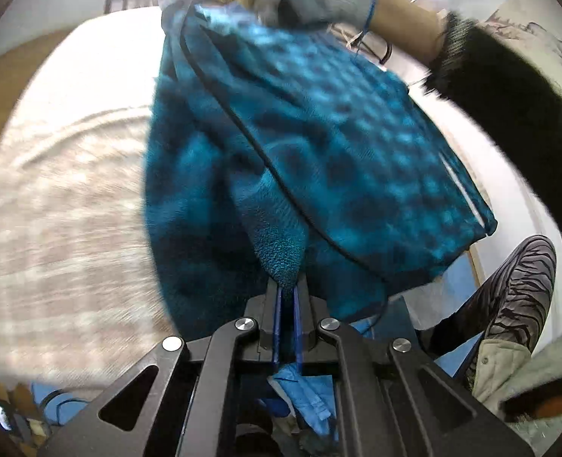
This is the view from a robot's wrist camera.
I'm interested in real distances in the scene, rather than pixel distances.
What is the distance between the spot at (405, 346) and the spot at (441, 314), measured point to point? 88.9 centimeters.
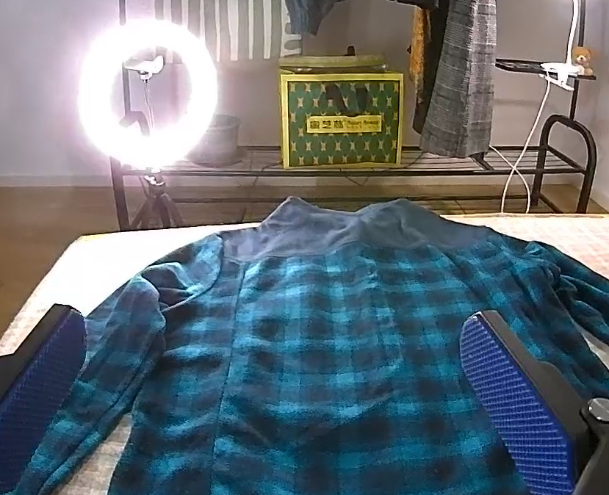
What is the distance between the spot at (347, 233) and the spot at (384, 481), measured point to point? 40.8 centimeters.
